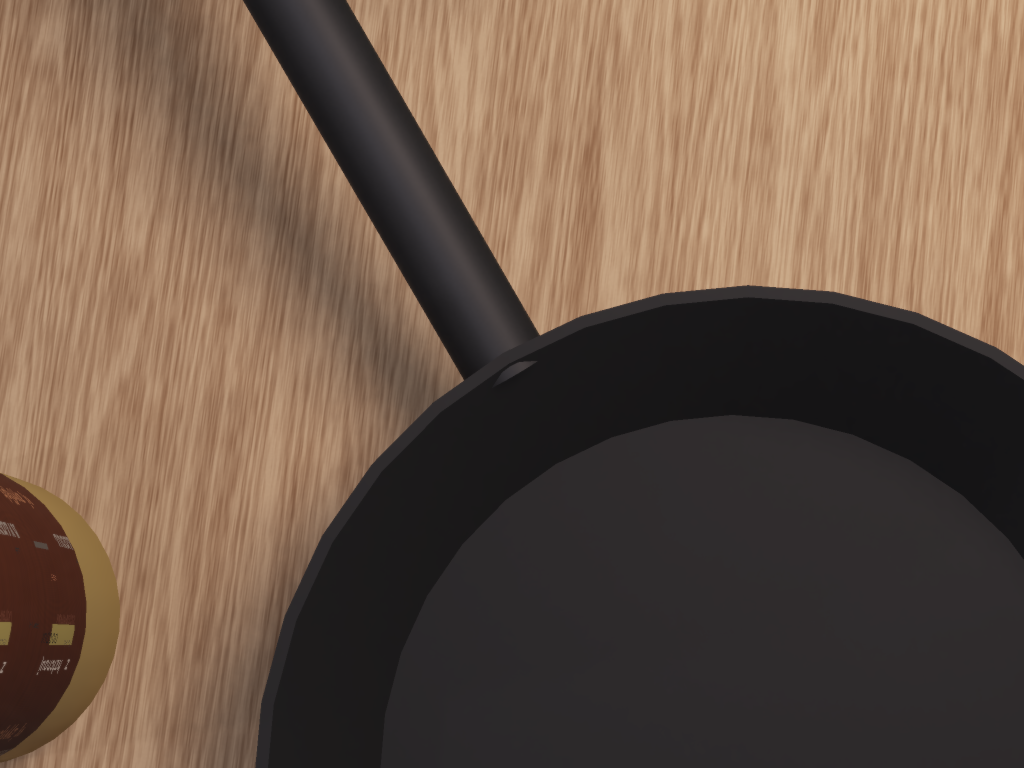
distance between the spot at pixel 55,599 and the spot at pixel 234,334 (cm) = 10.5
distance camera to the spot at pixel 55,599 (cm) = 42.6
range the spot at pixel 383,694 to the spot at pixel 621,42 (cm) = 18.7
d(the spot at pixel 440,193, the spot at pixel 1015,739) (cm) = 20.4
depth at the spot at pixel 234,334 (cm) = 50.7
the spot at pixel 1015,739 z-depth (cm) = 48.8
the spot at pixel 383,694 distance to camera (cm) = 48.7
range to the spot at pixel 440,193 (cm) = 46.0
